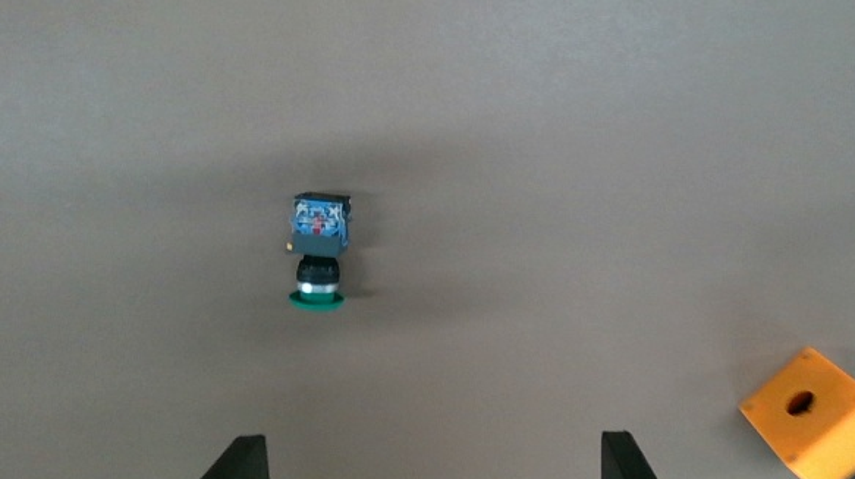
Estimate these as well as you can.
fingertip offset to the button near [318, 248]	Left: 9 centimeters / up: 3 centimeters / forward: 22 centimeters
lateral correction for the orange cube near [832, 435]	Right
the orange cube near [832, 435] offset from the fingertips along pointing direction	18 centimeters
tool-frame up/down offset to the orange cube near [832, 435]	Down: 9 centimeters
